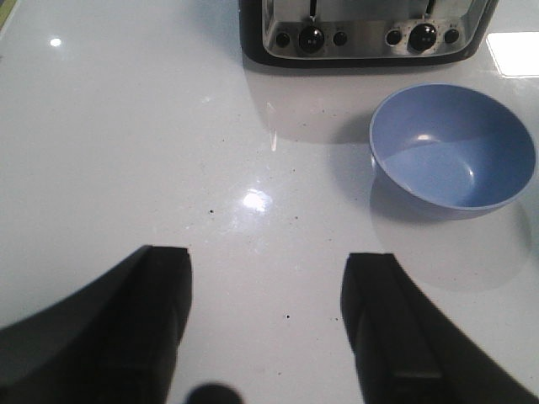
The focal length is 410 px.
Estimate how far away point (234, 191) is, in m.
0.39
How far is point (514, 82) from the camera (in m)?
0.46
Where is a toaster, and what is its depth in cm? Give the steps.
Position in the image: (283, 33)
Opposite edges: (240, 33), (483, 33)
Span in pixels = 483 - 240 = 243 px
Physical span ≈ 25.5 cm
Distance = focal length · physical span / span in pixels = 410 · 25.5 / 243 = 43.0 cm
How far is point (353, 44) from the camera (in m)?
0.44
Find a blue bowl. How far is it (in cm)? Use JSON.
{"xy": [453, 151], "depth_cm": 40.1}
